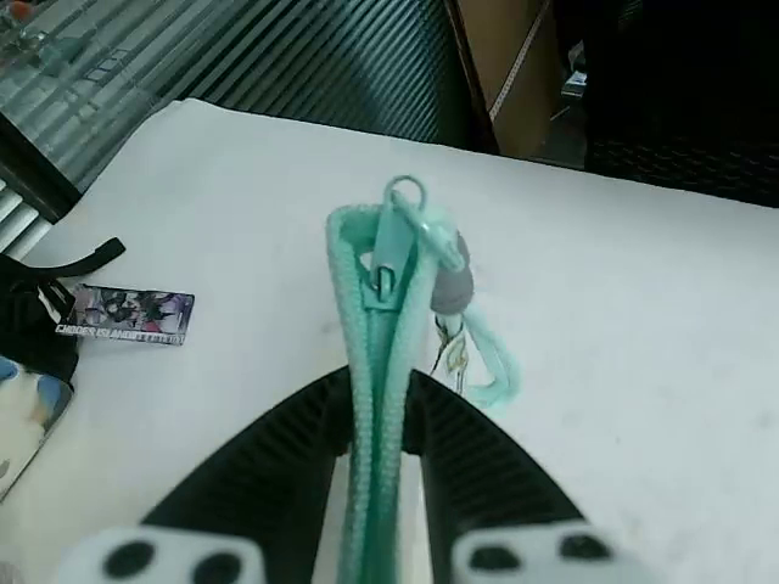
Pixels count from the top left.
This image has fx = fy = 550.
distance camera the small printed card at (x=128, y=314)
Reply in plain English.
Looking through the camera, the small printed card at (x=128, y=314) is about 47.0 cm away.

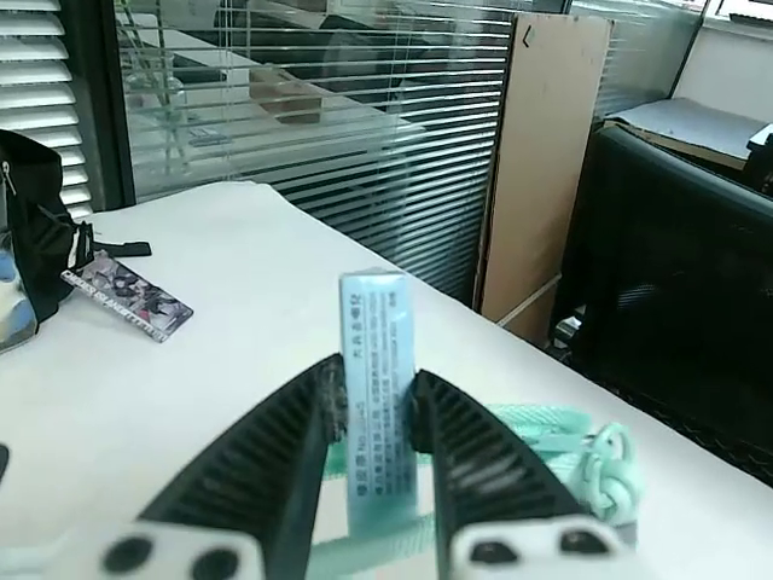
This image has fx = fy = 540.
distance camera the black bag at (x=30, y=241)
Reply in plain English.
Looking through the camera, the black bag at (x=30, y=241) is about 41.2 cm away.

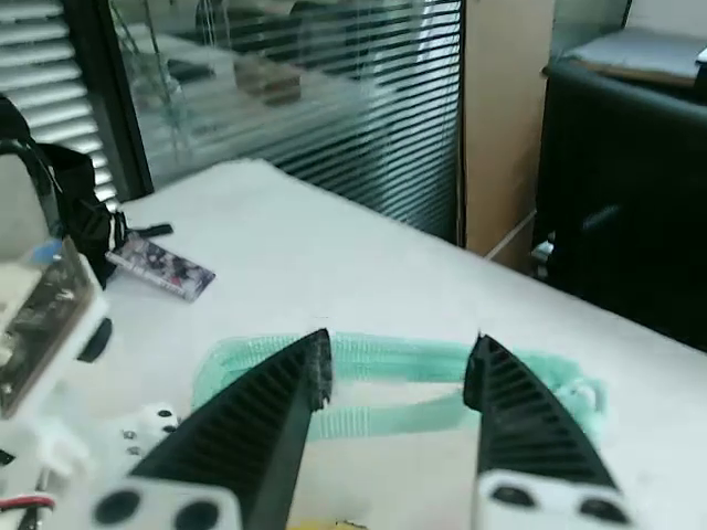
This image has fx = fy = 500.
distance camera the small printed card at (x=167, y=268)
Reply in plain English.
Looking through the camera, the small printed card at (x=167, y=268) is about 52.0 cm away.

